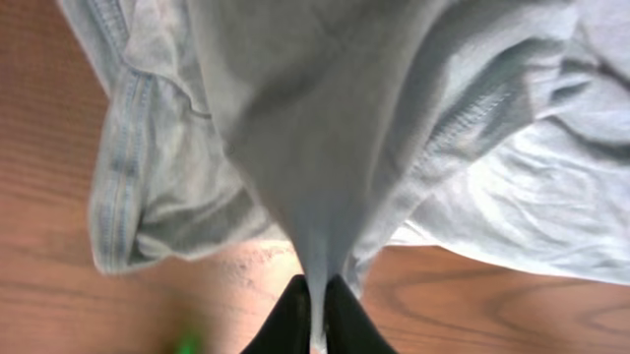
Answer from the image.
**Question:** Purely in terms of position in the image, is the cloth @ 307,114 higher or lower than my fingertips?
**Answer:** higher

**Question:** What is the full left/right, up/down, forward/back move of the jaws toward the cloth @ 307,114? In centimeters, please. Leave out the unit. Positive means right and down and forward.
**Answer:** -0.5, -2.9, +9.0

